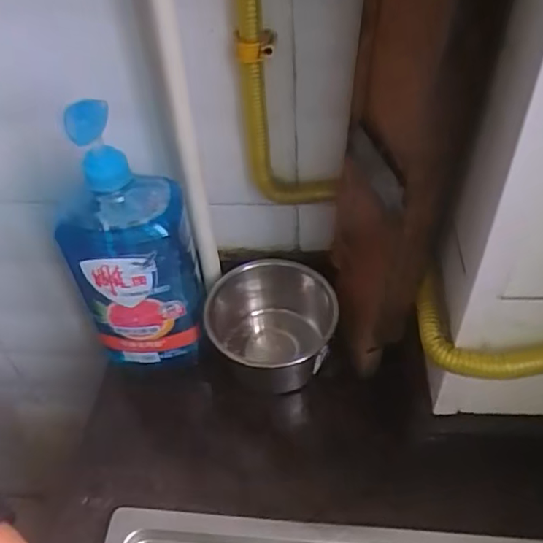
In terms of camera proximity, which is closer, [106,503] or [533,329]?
[533,329]

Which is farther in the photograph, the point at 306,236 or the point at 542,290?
the point at 306,236

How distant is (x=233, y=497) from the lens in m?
0.525

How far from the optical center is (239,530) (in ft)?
1.614

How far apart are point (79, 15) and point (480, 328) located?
37.2 cm

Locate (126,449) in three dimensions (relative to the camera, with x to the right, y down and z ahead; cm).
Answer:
(-16.0, 19.6, 62.7)

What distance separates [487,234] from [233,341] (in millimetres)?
333

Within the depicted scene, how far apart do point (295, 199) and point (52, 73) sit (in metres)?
0.243

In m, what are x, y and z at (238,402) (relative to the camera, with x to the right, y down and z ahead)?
(-0.034, 0.136, 0.591)

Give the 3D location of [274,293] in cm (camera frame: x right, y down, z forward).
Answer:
(0.3, 2.4, 64.4)

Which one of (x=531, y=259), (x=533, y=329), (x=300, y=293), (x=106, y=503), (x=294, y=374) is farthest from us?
(x=300, y=293)

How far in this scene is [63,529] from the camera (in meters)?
0.509

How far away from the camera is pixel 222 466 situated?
544 mm

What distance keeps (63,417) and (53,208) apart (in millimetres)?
503

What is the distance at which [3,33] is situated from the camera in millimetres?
466

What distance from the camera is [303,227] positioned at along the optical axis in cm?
61.0

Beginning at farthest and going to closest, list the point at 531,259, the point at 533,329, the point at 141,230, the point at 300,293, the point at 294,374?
the point at 300,293
the point at 294,374
the point at 141,230
the point at 533,329
the point at 531,259

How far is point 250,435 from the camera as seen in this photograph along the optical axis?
22.92 inches

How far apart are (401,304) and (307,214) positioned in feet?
0.523

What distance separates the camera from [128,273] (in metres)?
0.485

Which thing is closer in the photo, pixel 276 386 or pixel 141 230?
pixel 141 230

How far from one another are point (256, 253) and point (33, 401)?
21.87 inches

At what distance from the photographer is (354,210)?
53.0cm
